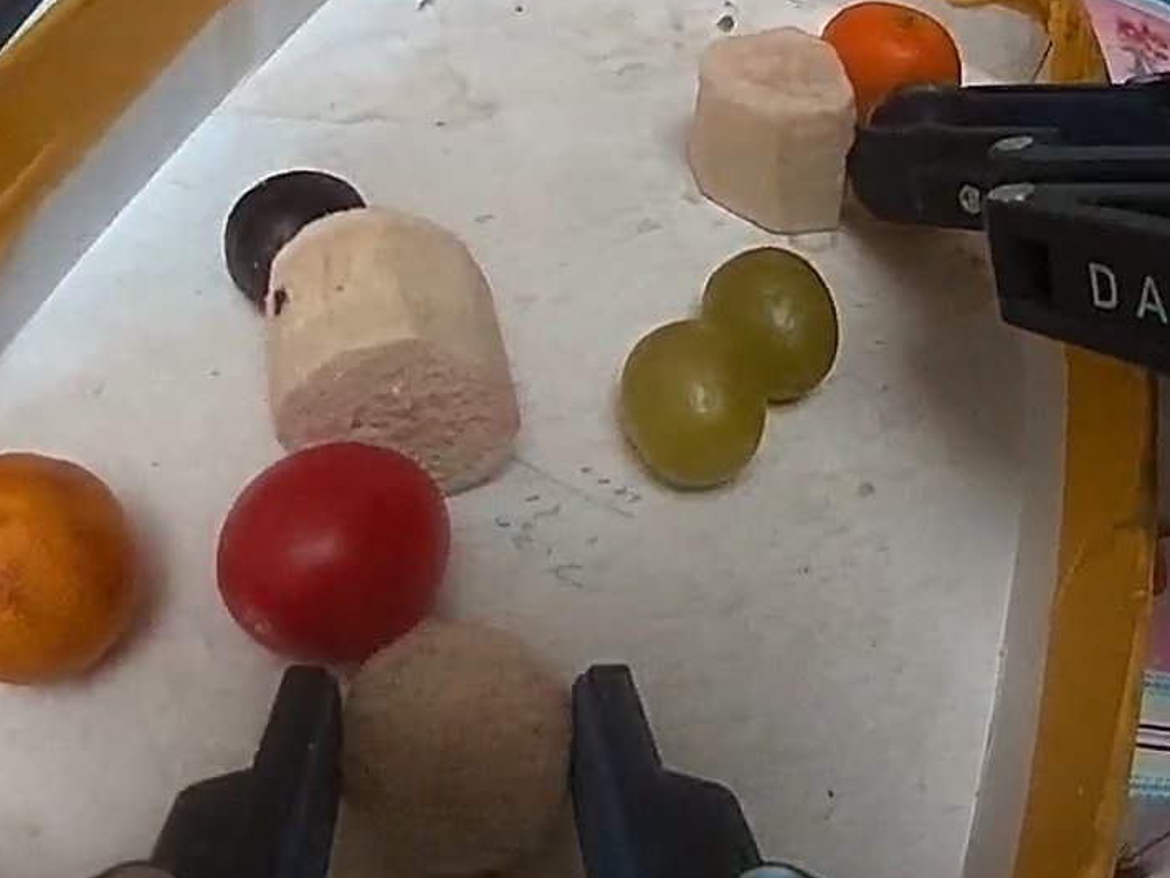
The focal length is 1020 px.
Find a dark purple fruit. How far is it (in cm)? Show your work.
Location: (286, 194)
Endpoints: (228, 275), (328, 174)
Apparent span = sqrt((328 - 228)^2 + (275 - 174)^2) = 142 px
Actual span: about 2.5 cm
Distance = focal length * actual span / apparent span = 1020 * 2.5 / 142 = 18.0 cm
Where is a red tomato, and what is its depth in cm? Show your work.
Location: (332, 553)
Endpoints: (217, 552), (448, 552)
Apparent span = 448 - 217 = 231 px
Actual span: about 3.0 cm
Distance = focal length * actual span / apparent span = 1020 * 3.0 / 231 = 13.2 cm
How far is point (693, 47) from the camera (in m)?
0.234
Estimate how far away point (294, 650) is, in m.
0.128
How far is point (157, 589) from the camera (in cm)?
14.7
